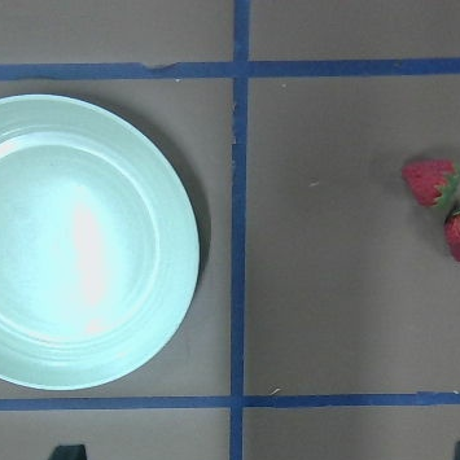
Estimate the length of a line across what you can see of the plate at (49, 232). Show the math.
True size ≈ 19.5 cm
Edges: (49, 96), (49, 388)
Apparent size = 388 − 96 = 292 px
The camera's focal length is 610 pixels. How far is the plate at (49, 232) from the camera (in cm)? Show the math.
Distance from the camera = focal length × true size / apparent size = 610 × 19.5 / 292 = 40.7 cm
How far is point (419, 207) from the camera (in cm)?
41.7
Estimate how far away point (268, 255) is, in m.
0.43
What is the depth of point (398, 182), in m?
0.41
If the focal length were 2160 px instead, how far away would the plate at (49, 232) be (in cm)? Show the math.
Distance from the camera = focal length × true size / apparent size = 2160 × 19.5 / 292 = 144.2 cm
